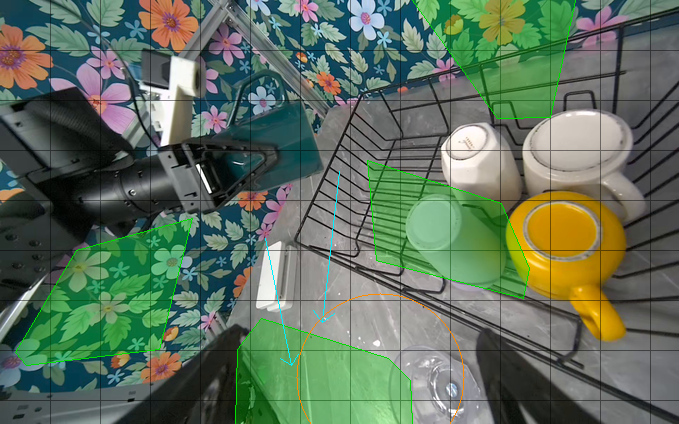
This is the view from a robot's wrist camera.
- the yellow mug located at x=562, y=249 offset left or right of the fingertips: Right by 0.17m
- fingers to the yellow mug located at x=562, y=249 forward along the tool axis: 0.09m
